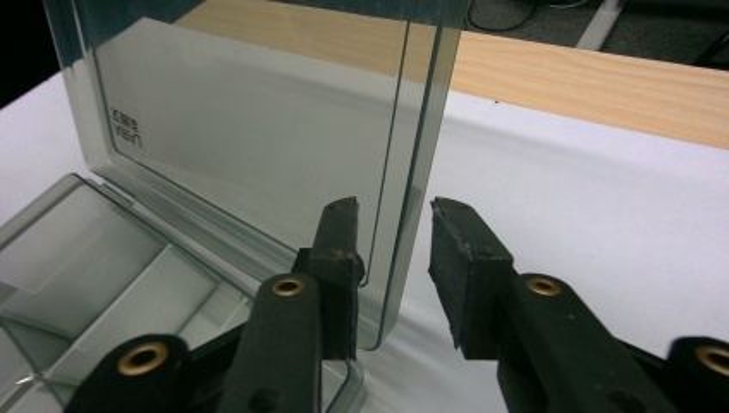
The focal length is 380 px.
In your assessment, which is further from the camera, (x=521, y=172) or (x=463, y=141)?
(x=463, y=141)

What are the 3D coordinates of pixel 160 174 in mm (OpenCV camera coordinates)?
(-106, -16, 194)

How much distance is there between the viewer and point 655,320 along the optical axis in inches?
5.68

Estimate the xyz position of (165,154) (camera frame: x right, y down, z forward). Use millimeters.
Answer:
(-102, -27, 192)

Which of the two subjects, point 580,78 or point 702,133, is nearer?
point 702,133

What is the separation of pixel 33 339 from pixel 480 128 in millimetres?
244

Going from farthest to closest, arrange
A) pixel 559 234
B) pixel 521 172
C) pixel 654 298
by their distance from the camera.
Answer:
1. pixel 521 172
2. pixel 559 234
3. pixel 654 298

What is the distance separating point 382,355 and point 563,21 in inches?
59.68

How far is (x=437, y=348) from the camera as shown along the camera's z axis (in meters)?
0.153

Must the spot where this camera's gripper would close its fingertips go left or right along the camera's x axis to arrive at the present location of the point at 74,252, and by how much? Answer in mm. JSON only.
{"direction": "left", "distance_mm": 143}

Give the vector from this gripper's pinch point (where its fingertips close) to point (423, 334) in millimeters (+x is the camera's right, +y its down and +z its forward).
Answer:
(17, 48, 45)

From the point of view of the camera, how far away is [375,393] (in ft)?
0.484

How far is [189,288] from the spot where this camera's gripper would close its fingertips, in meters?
0.115

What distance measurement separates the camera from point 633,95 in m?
0.244

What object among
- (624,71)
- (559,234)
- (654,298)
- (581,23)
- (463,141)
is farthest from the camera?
(581,23)

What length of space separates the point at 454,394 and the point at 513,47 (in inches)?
10.40

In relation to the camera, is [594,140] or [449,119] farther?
[449,119]

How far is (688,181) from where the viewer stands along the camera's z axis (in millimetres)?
176

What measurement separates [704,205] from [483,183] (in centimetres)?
9.6

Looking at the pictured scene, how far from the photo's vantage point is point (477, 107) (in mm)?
233

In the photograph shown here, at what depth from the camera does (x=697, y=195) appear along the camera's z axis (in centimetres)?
17.1

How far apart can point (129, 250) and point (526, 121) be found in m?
0.231

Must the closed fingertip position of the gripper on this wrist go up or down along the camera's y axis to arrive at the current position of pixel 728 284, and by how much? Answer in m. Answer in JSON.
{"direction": "down", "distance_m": 0.025}

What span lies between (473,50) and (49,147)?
34.8 cm

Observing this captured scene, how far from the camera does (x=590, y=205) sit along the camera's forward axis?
0.178 meters

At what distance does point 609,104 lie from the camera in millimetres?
243

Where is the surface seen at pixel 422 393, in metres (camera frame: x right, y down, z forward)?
(0.023, 0.073, 0.145)
